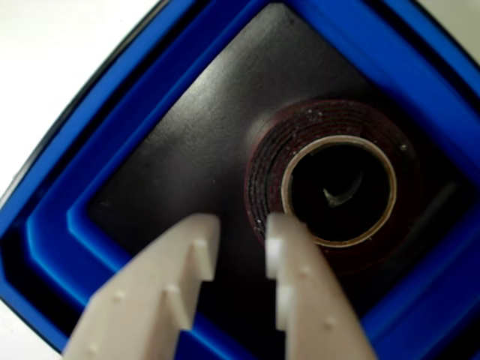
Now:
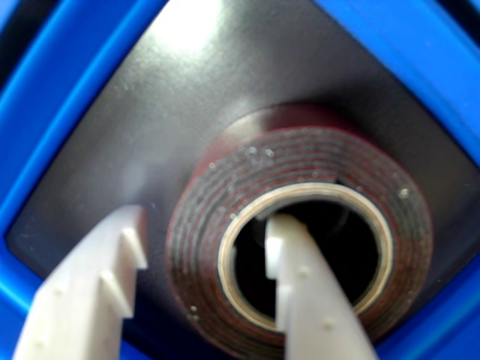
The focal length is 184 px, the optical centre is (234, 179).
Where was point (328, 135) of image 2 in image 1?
moved
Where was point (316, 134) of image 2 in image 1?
moved
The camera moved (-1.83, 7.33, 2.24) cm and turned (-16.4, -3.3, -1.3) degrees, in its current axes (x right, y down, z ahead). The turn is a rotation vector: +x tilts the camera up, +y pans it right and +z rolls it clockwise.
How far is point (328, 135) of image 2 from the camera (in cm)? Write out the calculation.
In image 1: it moved, so can't triangulate
Depth ≈ 9.0 cm
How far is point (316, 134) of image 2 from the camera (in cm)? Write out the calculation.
In image 1: it moved, so can't triangulate
Depth ≈ 9.0 cm
